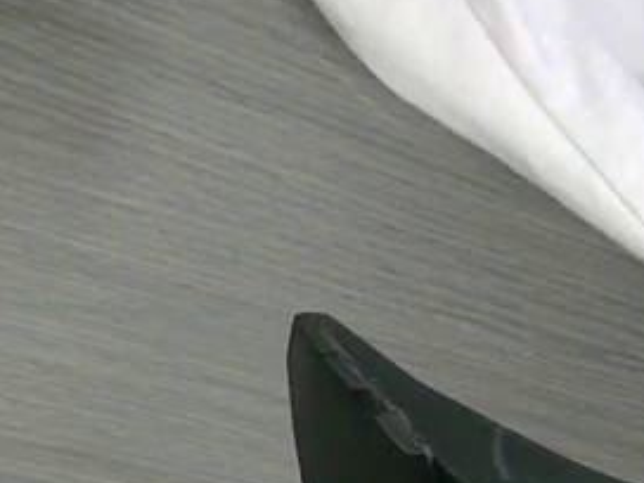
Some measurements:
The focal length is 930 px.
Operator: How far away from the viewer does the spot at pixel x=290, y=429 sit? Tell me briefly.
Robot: The range from the camera to the spot at pixel x=290, y=429 is 318 mm.
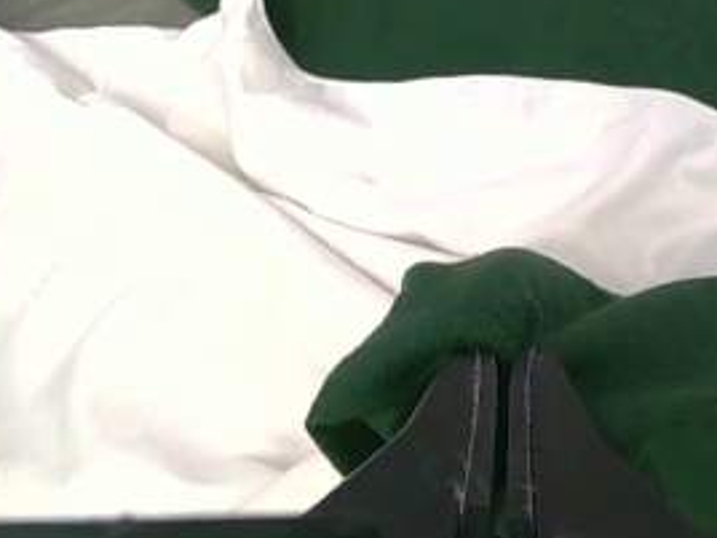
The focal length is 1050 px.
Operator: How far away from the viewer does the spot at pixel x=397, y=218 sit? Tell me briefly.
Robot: The range from the camera to the spot at pixel x=397, y=218 is 431 mm.
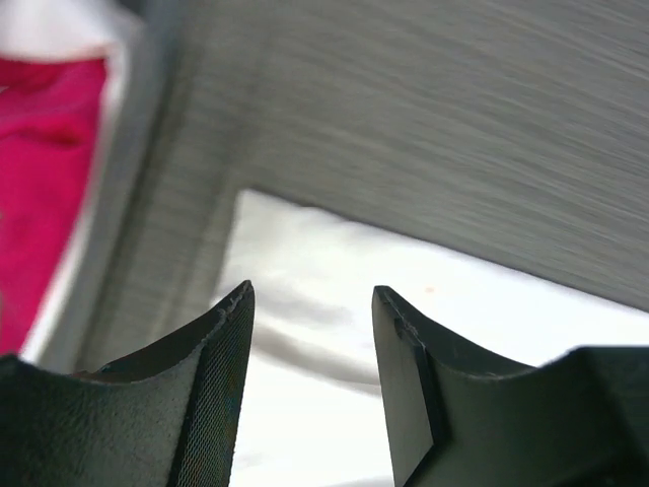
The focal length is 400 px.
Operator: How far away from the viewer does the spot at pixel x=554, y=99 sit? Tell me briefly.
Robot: The range from the camera to the spot at pixel x=554, y=99 is 275 mm.
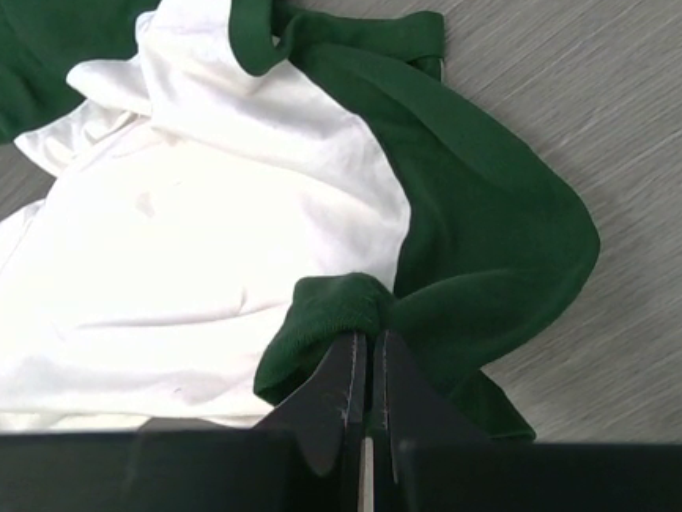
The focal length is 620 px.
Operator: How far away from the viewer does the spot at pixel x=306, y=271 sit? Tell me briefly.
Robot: The range from the camera to the spot at pixel x=306, y=271 is 379 mm.
